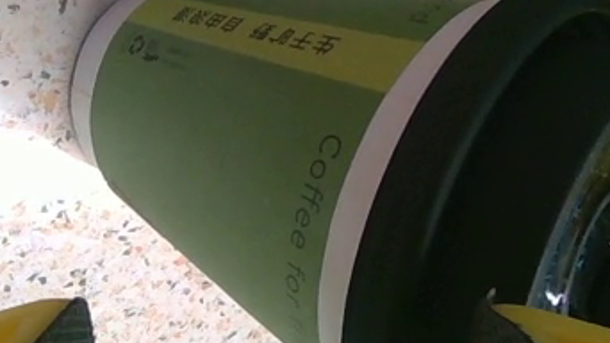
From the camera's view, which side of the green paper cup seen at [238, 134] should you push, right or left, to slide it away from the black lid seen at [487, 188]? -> right
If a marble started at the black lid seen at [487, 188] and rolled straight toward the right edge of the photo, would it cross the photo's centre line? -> no
